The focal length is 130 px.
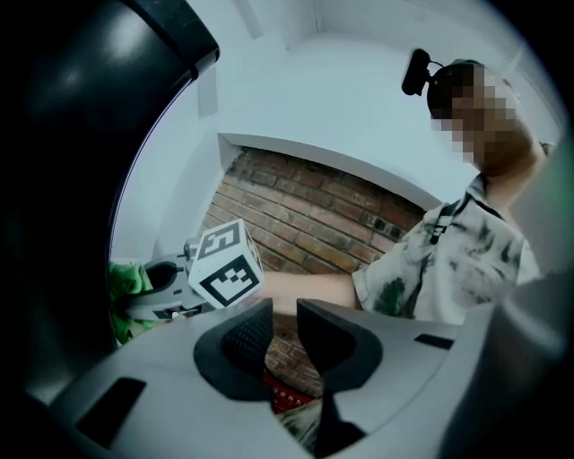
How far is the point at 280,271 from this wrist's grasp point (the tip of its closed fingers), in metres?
0.401

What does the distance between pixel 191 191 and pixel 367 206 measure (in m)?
0.731

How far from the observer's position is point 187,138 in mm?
426

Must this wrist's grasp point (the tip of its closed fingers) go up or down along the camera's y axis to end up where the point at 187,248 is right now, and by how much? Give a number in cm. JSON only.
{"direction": "up", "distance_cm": 3.0}

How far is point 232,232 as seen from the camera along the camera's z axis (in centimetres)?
15.3

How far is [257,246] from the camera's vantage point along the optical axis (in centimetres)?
53.3

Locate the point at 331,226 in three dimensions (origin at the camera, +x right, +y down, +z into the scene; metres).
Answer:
(0.158, -0.014, 0.474)

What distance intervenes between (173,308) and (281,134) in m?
0.515

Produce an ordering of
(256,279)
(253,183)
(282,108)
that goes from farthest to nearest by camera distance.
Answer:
1. (253,183)
2. (282,108)
3. (256,279)

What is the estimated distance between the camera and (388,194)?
430 mm

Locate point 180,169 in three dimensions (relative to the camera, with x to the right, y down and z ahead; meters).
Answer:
(-0.440, -0.250, 0.446)

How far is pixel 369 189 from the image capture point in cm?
45.2

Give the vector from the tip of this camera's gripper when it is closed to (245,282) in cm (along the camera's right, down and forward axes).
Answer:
(-5.5, 0.5, 3.2)

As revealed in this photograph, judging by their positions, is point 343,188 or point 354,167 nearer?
point 354,167

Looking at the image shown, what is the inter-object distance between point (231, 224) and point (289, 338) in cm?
51.6

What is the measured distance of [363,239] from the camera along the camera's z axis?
439 mm

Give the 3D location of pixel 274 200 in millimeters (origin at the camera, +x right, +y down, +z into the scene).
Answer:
(-51, -123, 543)

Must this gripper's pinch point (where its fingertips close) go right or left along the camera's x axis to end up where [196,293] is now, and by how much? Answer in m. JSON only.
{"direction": "left", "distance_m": 0.107}

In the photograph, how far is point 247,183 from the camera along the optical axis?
590mm

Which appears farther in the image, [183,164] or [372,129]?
[183,164]

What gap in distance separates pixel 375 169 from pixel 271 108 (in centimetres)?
43.8

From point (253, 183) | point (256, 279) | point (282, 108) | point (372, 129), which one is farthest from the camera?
point (253, 183)

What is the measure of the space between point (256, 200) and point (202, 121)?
1.541 feet

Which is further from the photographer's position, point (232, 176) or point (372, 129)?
point (232, 176)

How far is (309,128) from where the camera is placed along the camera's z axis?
1.215 feet

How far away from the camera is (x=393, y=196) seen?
0.425 metres

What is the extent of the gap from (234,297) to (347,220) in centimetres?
43.9
